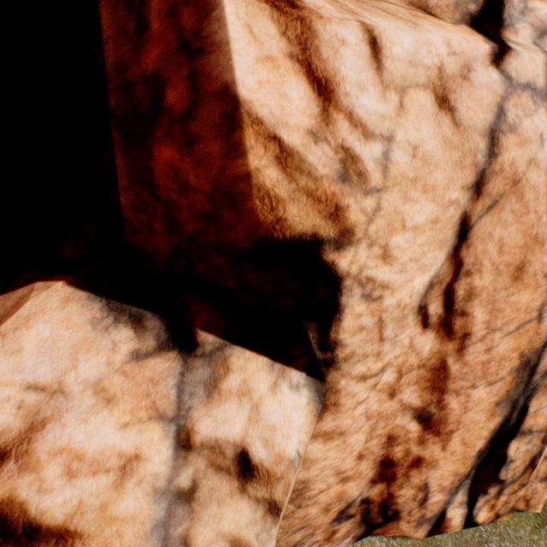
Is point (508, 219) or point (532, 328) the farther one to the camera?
point (532, 328)

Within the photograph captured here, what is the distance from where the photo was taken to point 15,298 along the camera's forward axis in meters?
2.15

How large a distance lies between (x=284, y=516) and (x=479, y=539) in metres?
5.09

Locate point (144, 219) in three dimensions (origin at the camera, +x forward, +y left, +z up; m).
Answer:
(2.19, 1.03, 0.44)

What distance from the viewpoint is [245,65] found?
1.69m

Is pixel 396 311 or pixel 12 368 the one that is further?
pixel 396 311

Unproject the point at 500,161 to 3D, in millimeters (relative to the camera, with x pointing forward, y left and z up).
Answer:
(2674, -2218, 1090)

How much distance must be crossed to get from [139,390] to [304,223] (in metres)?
1.69

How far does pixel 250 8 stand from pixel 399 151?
1405 mm

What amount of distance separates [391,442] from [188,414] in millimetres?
3182

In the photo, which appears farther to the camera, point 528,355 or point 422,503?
point 422,503

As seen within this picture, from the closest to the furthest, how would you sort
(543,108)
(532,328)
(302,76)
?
(302,76), (543,108), (532,328)

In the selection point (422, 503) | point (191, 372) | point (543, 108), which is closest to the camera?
point (191, 372)

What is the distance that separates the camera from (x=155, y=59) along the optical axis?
6.03 feet

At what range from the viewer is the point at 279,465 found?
206 cm

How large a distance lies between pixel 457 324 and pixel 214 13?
3825 mm

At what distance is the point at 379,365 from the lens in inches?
115

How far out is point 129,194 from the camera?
7.07 ft

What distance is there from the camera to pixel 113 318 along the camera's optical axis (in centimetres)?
213

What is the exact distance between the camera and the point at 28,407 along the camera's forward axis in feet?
5.87

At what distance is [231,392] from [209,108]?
2.04 m

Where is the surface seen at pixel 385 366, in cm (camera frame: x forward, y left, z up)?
(300, -123, -102)

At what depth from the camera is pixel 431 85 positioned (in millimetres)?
2277
